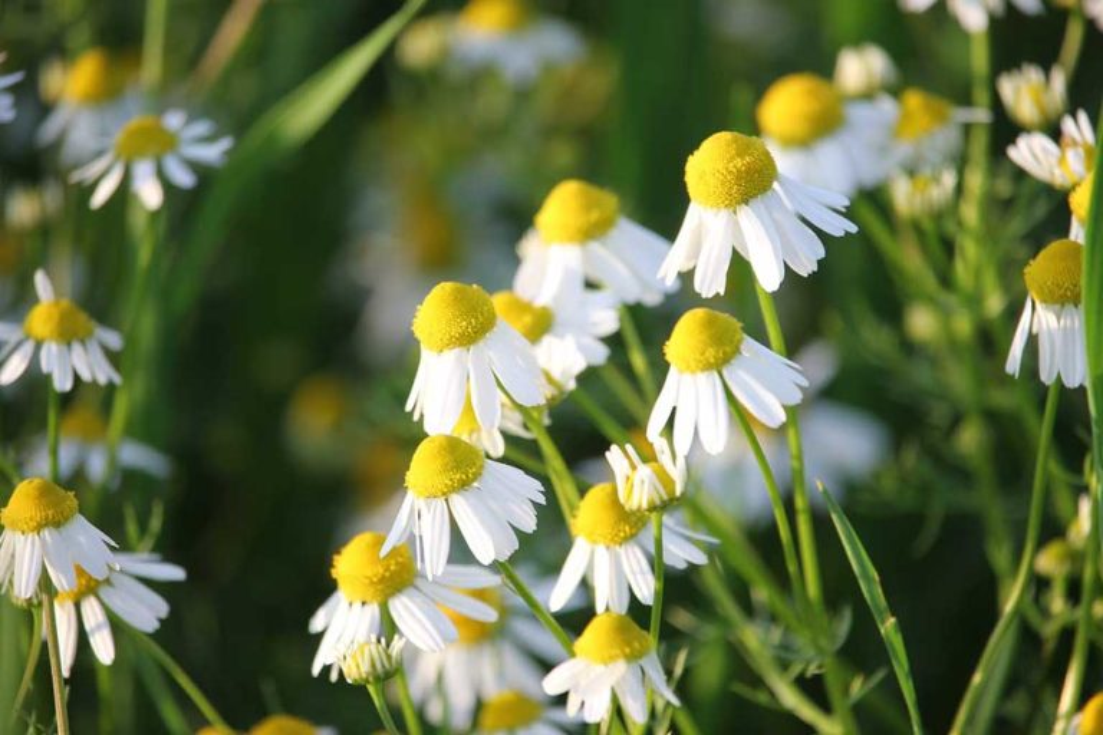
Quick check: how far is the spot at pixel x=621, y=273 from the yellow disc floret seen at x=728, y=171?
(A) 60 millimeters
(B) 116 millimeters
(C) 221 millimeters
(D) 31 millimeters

D

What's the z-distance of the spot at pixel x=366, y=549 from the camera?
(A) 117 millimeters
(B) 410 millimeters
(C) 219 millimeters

C

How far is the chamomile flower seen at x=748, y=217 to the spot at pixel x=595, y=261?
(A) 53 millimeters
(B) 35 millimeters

B

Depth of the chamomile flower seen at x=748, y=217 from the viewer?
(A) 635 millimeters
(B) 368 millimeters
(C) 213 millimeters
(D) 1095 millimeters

C

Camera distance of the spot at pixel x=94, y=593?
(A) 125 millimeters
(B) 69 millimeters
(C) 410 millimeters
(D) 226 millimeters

D

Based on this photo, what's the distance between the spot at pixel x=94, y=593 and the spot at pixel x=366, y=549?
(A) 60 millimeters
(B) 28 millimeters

B

